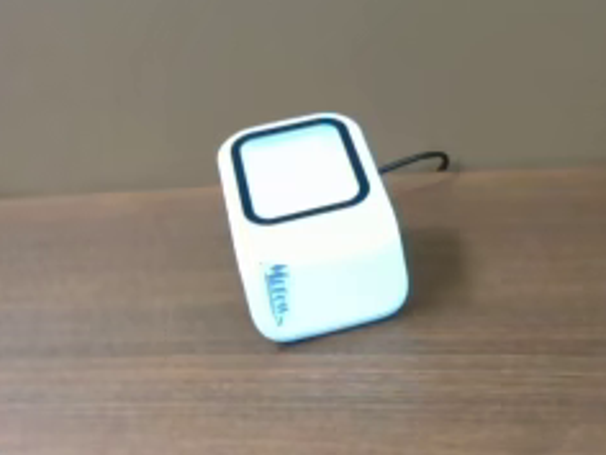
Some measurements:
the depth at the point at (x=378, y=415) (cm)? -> 40.1 cm
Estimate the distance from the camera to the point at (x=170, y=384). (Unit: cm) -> 46.0 cm
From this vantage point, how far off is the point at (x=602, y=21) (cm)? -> 55.1 cm
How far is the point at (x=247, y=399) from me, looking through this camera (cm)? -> 43.4 cm
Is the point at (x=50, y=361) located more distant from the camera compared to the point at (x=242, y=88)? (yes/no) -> no
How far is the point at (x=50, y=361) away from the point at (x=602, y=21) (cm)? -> 41.6 cm
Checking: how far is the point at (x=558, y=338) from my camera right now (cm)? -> 42.3 cm
